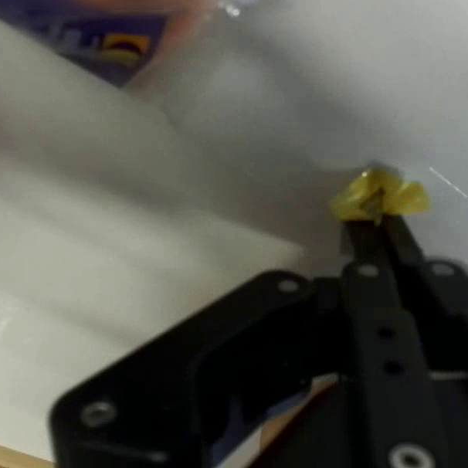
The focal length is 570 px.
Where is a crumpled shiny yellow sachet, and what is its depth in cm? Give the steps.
Position in the image: (367, 193)
Edge pixels: (330, 207), (419, 183)
Size in pixels = √((419 - 330)² + (207 - 183)²) = 92 px
Physical size ≈ 2.6 cm
Depth = focal length · physical size / size in pixels = 570 · 2.6 / 92 = 16.1 cm
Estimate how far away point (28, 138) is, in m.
0.155
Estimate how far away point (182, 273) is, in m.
0.190
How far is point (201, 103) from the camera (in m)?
0.147
